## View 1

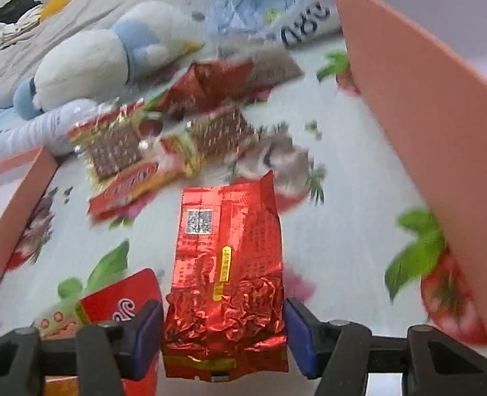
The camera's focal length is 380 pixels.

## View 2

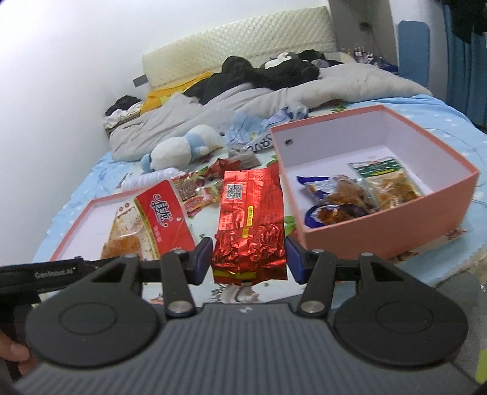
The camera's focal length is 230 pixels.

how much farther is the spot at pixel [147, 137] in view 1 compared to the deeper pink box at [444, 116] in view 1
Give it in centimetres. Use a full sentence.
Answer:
The difference in camera distance, the spot at pixel [147, 137] in view 1 minus the deeper pink box at [444, 116] in view 1, is 22.0 cm.
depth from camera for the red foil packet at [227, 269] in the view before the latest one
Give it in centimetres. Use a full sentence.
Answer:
The red foil packet at [227, 269] in the view before the latest one has a depth from the camera of 14.9 cm.
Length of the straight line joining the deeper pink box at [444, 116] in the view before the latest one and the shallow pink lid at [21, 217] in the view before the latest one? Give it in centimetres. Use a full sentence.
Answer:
Measured point to point, the deeper pink box at [444, 116] in the view before the latest one and the shallow pink lid at [21, 217] in the view before the latest one are 38.4 cm apart.
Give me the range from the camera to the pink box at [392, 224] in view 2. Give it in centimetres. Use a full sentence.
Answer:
The pink box at [392, 224] in view 2 lies at roughly 23.5 cm from the camera.
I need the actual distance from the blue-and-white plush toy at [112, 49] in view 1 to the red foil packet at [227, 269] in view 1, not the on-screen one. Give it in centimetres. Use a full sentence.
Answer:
From the blue-and-white plush toy at [112, 49] in view 1 to the red foil packet at [227, 269] in view 1 it is 37.9 cm.
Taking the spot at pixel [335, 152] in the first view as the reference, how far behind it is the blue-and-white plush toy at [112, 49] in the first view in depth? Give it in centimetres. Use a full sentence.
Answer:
From the camera, the blue-and-white plush toy at [112, 49] in the first view is more distant than the spot at pixel [335, 152] in the first view by 12.9 cm.
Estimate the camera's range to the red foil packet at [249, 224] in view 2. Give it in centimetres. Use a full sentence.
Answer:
Relative to the camera, the red foil packet at [249, 224] in view 2 sits at a depth of 14.7 cm.
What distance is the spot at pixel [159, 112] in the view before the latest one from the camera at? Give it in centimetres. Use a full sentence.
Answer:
The spot at pixel [159, 112] in the view before the latest one sits 39.1 cm from the camera.
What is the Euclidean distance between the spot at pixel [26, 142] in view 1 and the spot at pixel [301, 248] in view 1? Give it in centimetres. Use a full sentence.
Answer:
In the real scene, the spot at pixel [26, 142] in view 1 and the spot at pixel [301, 248] in view 1 are separated by 36.4 cm, point to point.
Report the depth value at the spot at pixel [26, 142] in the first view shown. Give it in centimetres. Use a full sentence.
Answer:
From where the picture was taken, the spot at pixel [26, 142] in the first view shown is about 41.2 cm away.
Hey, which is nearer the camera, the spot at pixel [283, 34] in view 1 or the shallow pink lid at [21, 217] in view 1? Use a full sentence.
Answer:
Of the spot at pixel [283, 34] in view 1 and the shallow pink lid at [21, 217] in view 1, the one in front from the camera's view is the shallow pink lid at [21, 217] in view 1.
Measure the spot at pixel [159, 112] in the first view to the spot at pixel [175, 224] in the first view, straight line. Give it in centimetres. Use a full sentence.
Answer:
The spot at pixel [159, 112] in the first view and the spot at pixel [175, 224] in the first view are 15.5 cm apart.
